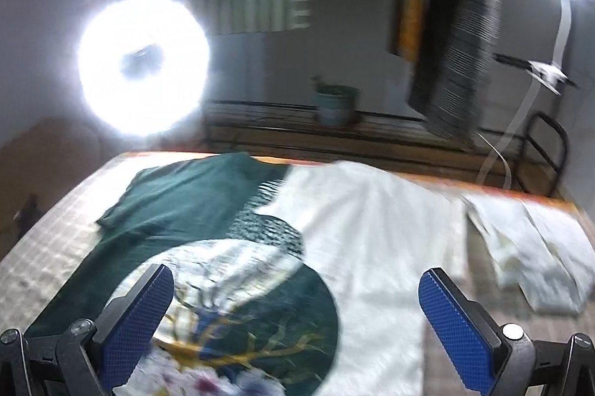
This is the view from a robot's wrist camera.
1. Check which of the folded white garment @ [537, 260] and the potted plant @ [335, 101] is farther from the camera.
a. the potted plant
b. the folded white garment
a.
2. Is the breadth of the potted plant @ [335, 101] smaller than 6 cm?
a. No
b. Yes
a.
